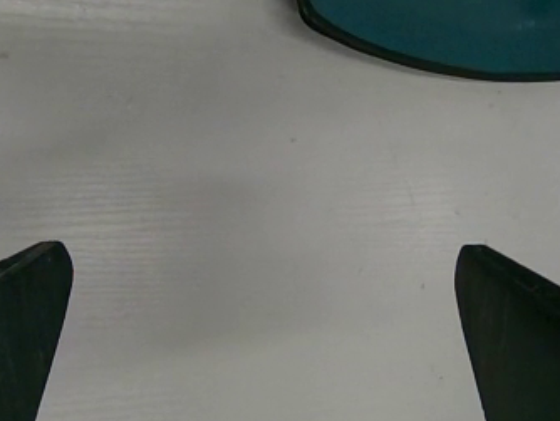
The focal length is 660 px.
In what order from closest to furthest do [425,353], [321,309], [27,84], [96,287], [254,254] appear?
[27,84] → [96,287] → [254,254] → [321,309] → [425,353]

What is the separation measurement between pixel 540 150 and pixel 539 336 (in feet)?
0.782

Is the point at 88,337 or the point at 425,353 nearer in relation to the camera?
the point at 88,337

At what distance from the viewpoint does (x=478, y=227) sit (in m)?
0.316

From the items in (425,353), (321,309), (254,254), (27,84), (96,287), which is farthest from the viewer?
(425,353)

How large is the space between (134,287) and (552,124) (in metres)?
0.211

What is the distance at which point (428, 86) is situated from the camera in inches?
11.19

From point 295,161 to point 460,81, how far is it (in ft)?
0.279

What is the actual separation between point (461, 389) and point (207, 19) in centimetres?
22.7

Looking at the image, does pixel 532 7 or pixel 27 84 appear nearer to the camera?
pixel 27 84

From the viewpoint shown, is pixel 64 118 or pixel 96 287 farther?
pixel 96 287

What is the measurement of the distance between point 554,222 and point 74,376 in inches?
9.47

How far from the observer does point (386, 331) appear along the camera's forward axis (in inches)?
12.30

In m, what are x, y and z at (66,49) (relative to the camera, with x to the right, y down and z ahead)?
(-0.074, -0.056, 0.226)

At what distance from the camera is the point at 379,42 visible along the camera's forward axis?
247 millimetres

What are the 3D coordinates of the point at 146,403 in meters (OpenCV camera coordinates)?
(-0.055, 0.080, 0.275)

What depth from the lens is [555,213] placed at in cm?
33.3

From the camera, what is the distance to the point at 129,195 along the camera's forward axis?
24.9 cm

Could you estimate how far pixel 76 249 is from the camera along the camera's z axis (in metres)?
0.247

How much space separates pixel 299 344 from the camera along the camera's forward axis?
296 millimetres

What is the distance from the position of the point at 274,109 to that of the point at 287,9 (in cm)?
3.9

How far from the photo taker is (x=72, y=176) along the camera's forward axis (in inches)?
9.41

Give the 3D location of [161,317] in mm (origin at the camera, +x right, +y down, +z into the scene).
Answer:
(-48, 43, 267)
